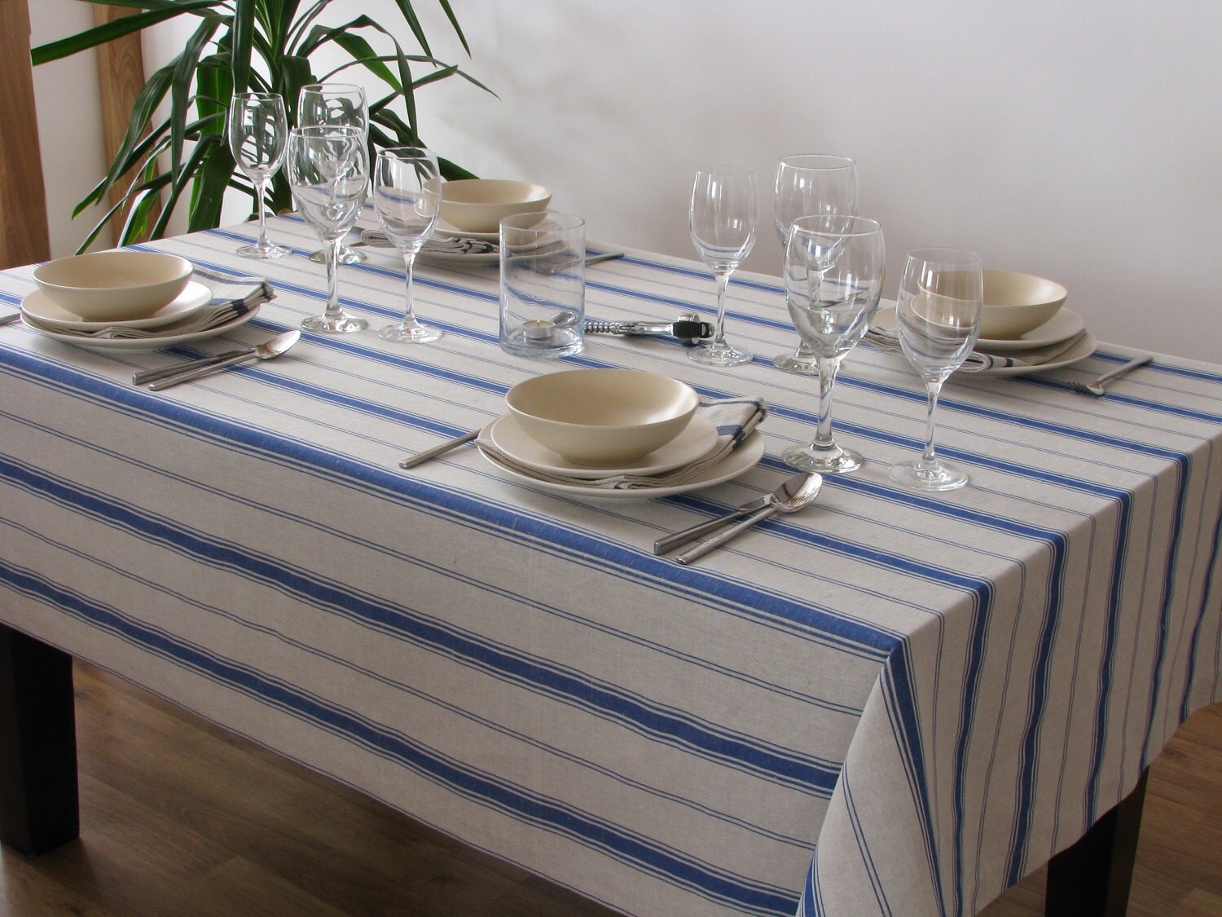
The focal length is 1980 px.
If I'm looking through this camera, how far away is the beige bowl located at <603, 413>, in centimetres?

Looking through the camera, the beige bowl located at <603, 413> is about 184.7 cm away.

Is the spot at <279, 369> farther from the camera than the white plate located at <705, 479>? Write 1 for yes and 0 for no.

1

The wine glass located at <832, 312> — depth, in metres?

The range from the camera to the wine glass located at <832, 312> is 1.749 m.

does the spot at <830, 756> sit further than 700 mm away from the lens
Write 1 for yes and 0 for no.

1

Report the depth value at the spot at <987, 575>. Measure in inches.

The distance between the lens and the spot at <987, 575> is 63.4 in.

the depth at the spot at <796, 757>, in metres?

The camera is separated from the spot at <796, 757> by 1.588 m.

